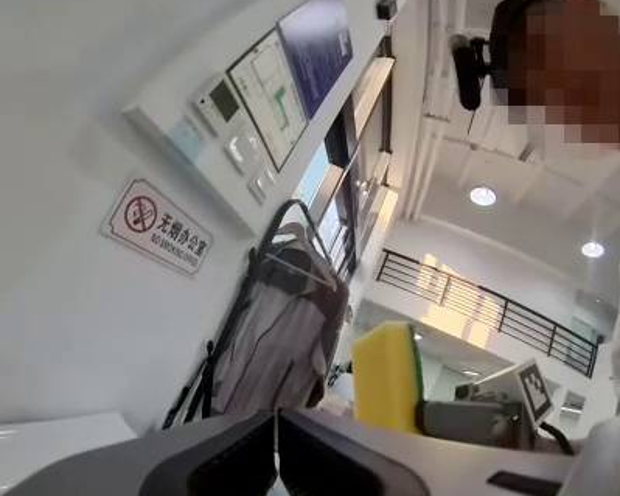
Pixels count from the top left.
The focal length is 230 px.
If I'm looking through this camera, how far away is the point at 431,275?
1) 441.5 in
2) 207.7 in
2)
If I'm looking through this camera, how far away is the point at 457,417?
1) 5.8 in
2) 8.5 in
1)
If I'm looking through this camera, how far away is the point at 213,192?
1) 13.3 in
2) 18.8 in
2)
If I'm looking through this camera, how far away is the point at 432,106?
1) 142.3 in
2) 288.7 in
1)
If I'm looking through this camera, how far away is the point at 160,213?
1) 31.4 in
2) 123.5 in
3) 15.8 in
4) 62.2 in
3)
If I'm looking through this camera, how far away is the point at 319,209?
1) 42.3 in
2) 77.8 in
2)
